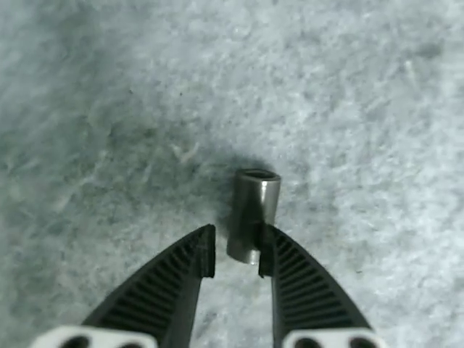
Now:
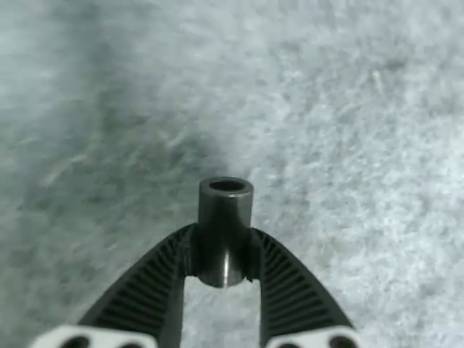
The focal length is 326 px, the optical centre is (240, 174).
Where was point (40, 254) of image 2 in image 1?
[61, 277]
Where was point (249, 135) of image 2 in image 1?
[269, 141]
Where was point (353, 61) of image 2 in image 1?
[381, 50]
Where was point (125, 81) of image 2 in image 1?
[125, 91]
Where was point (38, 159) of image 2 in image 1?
[42, 182]
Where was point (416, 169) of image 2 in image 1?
[452, 165]
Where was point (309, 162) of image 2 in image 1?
[336, 165]
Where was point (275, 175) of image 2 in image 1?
[299, 181]
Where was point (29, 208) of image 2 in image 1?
[41, 233]
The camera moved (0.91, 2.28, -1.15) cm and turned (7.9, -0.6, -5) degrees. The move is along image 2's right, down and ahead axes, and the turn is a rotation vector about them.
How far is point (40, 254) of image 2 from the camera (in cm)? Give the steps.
In image 1: (61, 277)
Lens distortion: small
With the camera's turn undone = (61, 277) rotated by (-7.9, 0.6, 5) degrees = (46, 311)
Parallax in y = 311 - 254 = 57 px
Pixels from centre = 311 - 174 = 137 px
Depth = (focal length * move down - pixels from centre * move ahead) / parallax = (326 * 2.28 - 137 * (-1.15)) / 57 = (743.28 - (-157.55)) / 57 = 900.83 / 57 = 15.8 cm
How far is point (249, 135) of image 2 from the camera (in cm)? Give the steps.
In image 1: (269, 141)
Lens distortion: small
With the camera's turn undone = (269, 141) rotated by (-7.9, 0.6, 5) degrees = (273, 189)
Parallax in y = 189 - 135 = 54 px
Pixels from centre = 189 - 174 = 15 px
Depth = (focal length * move down - pixels from centre * move ahead) / parallax = (326 * 2.28 - 15 * (-1.15)) / 54 = (743.28 - (-17.25)) / 54 = 760.53 / 54 = 14.1 cm
